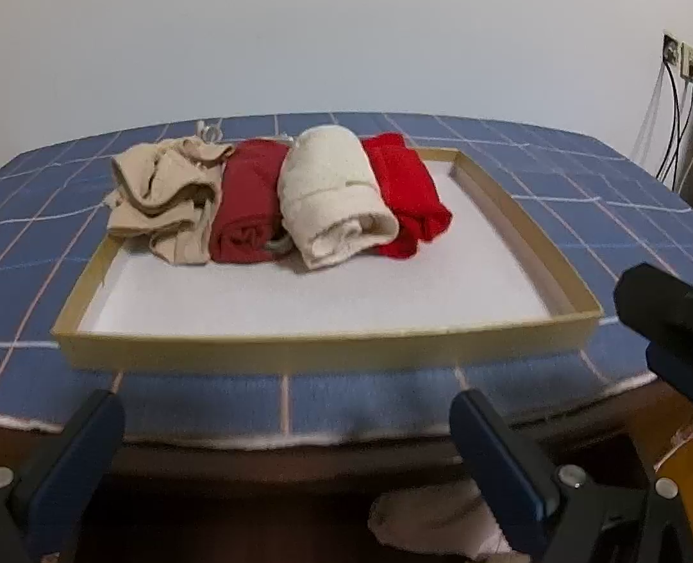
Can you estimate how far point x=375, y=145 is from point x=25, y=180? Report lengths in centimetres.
46.2 cm
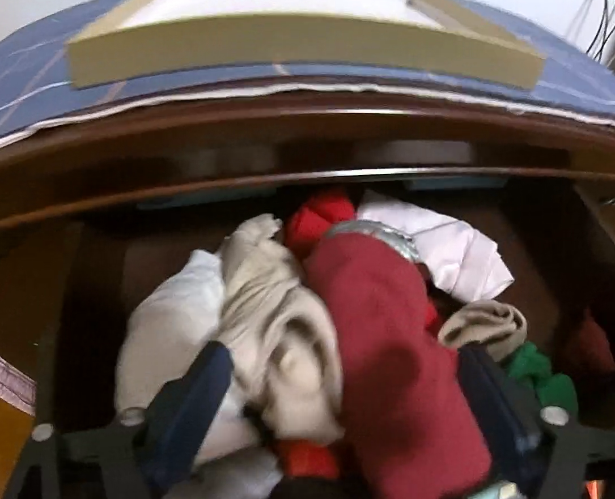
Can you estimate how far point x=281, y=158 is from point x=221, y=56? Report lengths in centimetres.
6.6 cm
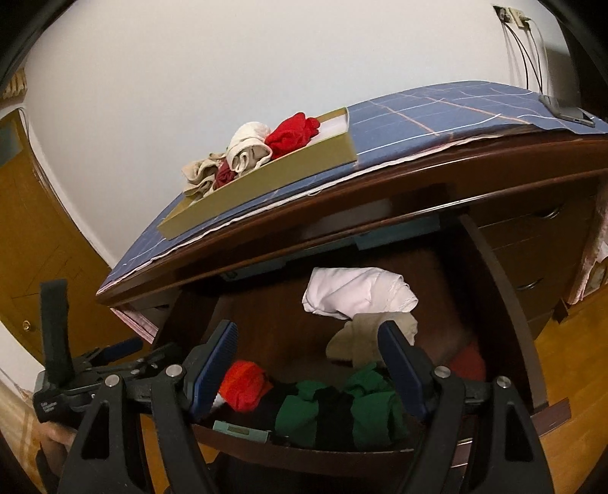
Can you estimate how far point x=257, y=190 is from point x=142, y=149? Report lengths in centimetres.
84.5 cm
